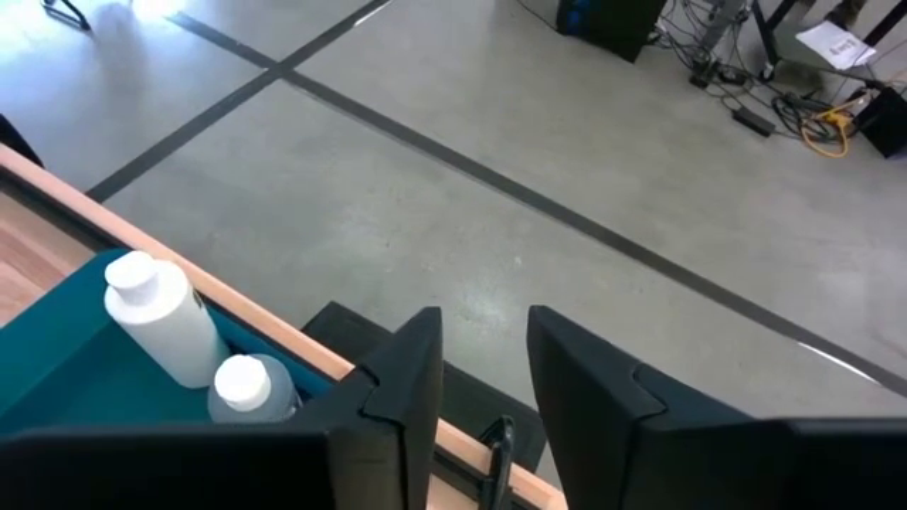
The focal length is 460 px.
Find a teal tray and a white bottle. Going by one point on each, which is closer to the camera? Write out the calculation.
Teal tray: pixel (80, 376), depth ≈ 39.9 cm
White bottle: pixel (152, 303), depth ≈ 29.8 cm
Depths: 29.8 < 39.9
Answer: white bottle
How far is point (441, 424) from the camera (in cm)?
41.7
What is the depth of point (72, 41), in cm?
186.0
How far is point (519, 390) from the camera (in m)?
1.304
